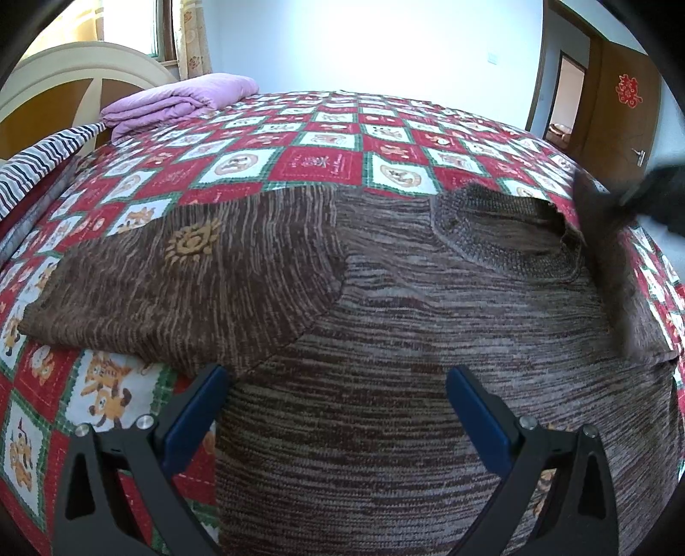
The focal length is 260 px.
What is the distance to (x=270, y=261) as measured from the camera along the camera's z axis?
6.30 inches

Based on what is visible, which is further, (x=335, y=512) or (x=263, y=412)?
(x=263, y=412)

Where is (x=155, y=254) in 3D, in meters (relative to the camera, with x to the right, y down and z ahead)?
(-0.142, -0.029, 0.171)

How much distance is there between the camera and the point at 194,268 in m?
0.159

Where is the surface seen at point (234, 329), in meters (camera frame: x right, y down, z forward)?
(-0.051, 0.019, 0.127)

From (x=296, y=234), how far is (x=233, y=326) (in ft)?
0.256

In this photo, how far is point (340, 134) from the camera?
1.167ft

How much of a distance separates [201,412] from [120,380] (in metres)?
0.077

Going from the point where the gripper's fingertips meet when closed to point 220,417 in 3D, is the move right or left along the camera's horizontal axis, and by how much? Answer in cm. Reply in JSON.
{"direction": "left", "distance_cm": 5.0}

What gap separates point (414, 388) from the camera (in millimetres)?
112

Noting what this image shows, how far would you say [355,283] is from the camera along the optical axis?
5.79 inches

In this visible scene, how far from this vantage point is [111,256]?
0.560ft

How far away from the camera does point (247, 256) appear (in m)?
0.165

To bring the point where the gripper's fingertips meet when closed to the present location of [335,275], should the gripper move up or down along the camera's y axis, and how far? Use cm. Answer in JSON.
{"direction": "up", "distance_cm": 4.4}

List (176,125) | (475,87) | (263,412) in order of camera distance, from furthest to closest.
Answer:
1. (475,87)
2. (176,125)
3. (263,412)

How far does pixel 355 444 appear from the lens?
0.094 m

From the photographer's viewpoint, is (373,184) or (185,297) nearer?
(185,297)

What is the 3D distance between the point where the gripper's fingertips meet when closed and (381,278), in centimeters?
5.5

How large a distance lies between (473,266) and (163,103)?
0.921 meters

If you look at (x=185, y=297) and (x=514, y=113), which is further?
(x=514, y=113)

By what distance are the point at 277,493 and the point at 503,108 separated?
2.404m

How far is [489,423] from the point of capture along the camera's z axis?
0.065 metres

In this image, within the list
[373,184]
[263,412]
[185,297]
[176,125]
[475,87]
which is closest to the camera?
[263,412]

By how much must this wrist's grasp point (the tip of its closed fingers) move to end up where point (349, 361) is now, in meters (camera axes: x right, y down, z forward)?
(0.007, -0.002, -0.012)

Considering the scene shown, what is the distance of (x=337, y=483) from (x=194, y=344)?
0.297 ft

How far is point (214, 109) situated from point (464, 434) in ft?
2.936

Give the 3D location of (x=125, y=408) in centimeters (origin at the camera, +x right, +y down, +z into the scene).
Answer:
(-11.0, 6.2, 9.4)
